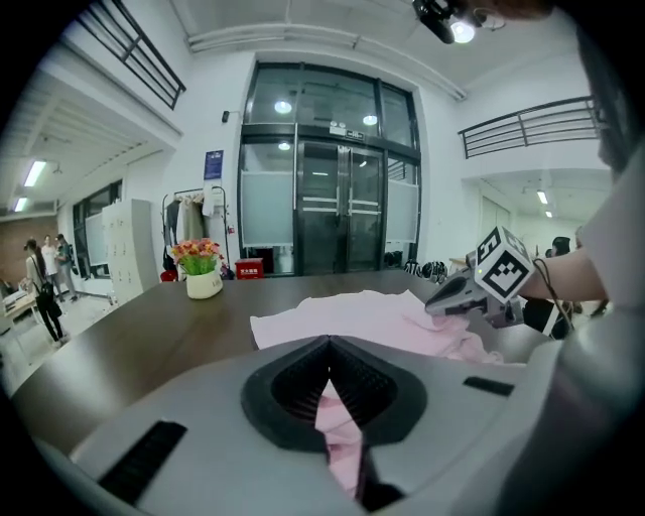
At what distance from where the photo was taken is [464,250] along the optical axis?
10.042 feet

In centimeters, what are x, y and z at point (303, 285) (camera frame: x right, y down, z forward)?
(-7.9, 9.8, 55.7)

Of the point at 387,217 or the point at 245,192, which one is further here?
the point at 387,217

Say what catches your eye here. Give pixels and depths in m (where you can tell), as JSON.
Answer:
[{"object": "pink cloth", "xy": [338, 428]}, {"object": "garment", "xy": [343, 317], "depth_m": 0.347}]

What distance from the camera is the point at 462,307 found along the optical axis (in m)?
0.188

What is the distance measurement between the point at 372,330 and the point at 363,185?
9.022 feet

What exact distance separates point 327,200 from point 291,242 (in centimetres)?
93.9

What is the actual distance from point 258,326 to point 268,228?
2.392m

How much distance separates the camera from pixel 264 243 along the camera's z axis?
2.484m

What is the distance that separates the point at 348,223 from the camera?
263.3 cm

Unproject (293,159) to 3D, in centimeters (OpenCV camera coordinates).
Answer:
(-50.8, -161.5, 217.8)

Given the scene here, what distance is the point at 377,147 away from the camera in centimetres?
239.5

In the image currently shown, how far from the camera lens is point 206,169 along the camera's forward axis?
5.632ft

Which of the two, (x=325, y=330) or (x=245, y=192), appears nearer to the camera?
(x=325, y=330)

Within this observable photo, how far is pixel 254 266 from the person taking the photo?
1.899 metres

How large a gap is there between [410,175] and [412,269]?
1.989 meters

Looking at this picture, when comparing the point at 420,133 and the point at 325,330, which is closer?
the point at 325,330

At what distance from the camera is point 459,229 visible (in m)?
2.876
